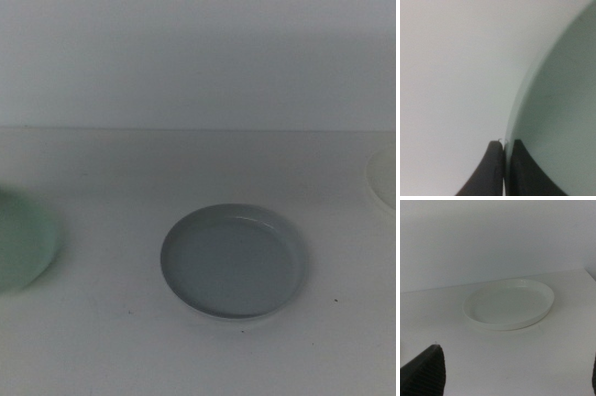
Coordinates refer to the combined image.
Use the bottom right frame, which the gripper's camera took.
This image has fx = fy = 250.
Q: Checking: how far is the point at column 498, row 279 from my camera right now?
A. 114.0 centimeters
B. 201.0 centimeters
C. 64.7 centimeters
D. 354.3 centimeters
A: C
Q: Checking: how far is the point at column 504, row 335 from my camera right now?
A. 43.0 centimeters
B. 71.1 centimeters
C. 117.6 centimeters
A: A
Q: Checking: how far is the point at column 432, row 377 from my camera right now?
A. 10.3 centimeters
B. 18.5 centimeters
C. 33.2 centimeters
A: A
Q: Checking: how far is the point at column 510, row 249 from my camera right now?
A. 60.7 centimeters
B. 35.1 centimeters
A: A
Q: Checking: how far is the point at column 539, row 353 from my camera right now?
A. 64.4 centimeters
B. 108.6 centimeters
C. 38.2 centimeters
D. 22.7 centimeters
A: C
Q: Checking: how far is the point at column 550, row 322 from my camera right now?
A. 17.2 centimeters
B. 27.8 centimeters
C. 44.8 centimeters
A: C
